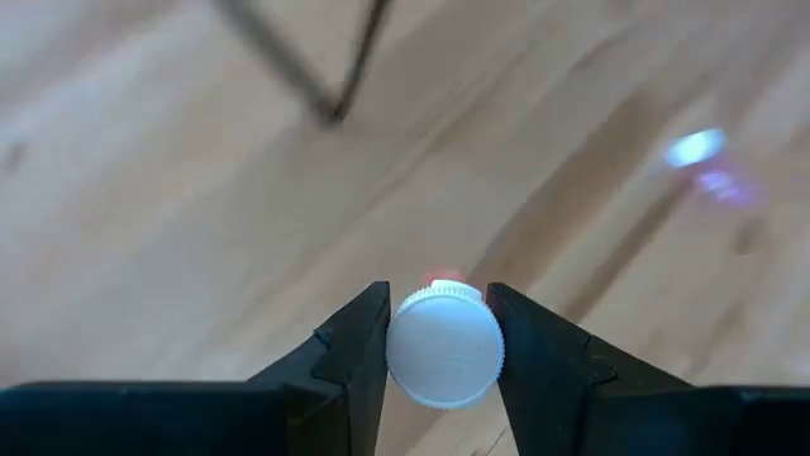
1. Width of the white cap @ <446, 337> please. Tell me briefly.
Close to 2.6 cm.
2. Estimate the distance from the camera to the white cap @ <446, 337>. Answer in a sentence.
The camera is 9.1 cm from the white cap @ <446, 337>.
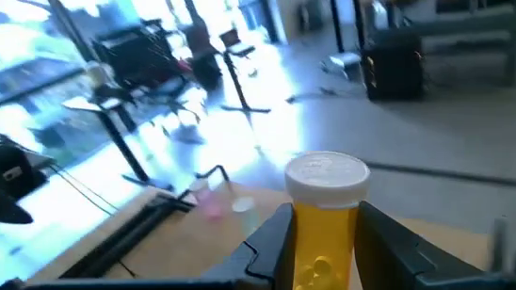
3. Estimate the distance from the camera to the white cap @ <327, 175>. Answer in a sentence.
The camera is 9.5 cm from the white cap @ <327, 175>.
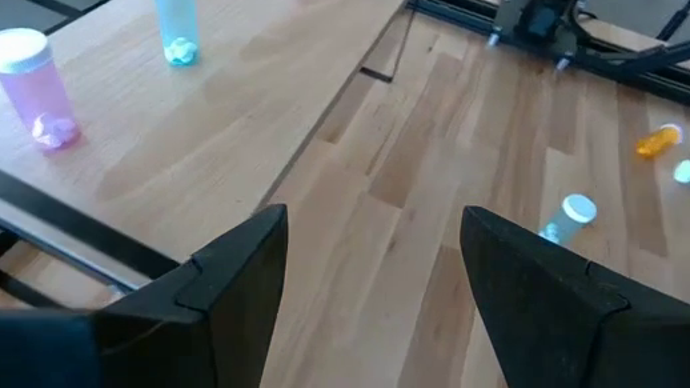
4. Estimate the distance from the camera to the pink bottle @ <13, 52>. Answer in a sentence.
The camera is 19.2 cm from the pink bottle @ <13, 52>.
